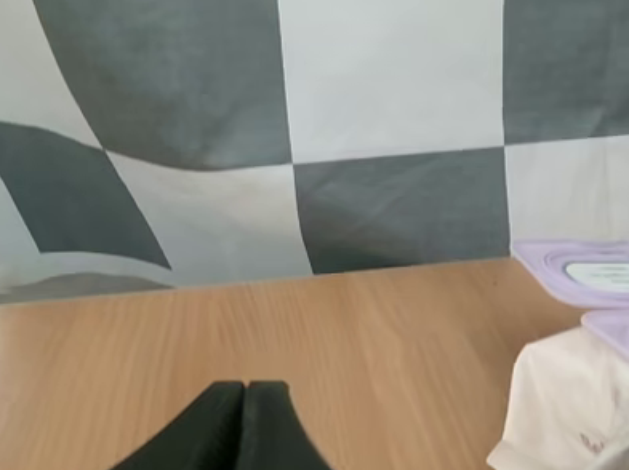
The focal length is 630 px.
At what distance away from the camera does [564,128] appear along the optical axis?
463mm

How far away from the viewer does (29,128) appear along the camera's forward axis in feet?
1.44

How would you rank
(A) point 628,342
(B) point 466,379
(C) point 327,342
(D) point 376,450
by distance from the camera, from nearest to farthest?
1. (A) point 628,342
2. (D) point 376,450
3. (B) point 466,379
4. (C) point 327,342

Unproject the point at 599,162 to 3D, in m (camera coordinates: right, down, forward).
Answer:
(0.213, -0.054, 0.468)

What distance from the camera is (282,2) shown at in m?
0.43

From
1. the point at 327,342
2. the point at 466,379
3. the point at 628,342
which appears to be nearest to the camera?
the point at 628,342

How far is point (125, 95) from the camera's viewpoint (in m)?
0.43

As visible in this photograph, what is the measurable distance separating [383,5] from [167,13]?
14.4 centimetres

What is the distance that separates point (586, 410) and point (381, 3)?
1.009 ft

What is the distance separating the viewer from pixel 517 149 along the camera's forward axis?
46.4 centimetres

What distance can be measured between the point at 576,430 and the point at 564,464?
0.01 metres

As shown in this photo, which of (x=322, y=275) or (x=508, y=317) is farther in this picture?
(x=322, y=275)

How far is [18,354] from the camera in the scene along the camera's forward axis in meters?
0.39

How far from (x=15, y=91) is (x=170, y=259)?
0.16 metres

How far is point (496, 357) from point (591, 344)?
116mm

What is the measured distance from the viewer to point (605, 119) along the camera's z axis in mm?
463

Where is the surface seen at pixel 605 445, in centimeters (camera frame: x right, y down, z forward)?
(9.5, 6.8, 19.6)

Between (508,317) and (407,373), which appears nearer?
(407,373)

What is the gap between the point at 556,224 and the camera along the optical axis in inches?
18.54

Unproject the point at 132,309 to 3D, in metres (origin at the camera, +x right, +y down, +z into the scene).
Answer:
(-0.128, 0.052, 0.434)

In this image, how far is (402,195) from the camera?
461mm

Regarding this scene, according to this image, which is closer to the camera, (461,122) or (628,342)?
(628,342)

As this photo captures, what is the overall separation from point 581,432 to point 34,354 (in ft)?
1.06
